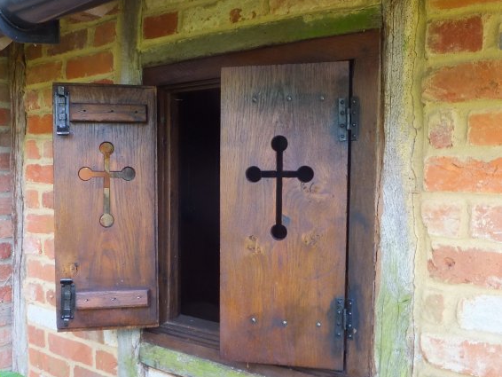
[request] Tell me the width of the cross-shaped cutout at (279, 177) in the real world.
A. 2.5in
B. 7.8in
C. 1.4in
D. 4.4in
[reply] D
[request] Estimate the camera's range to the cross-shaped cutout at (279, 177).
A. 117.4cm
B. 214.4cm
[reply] A
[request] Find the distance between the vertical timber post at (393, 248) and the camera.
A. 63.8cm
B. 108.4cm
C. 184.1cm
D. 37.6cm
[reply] B
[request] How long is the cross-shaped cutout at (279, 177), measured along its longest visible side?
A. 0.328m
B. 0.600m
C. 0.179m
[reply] C
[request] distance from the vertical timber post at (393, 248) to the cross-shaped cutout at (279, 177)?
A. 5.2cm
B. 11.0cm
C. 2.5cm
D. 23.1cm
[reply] D
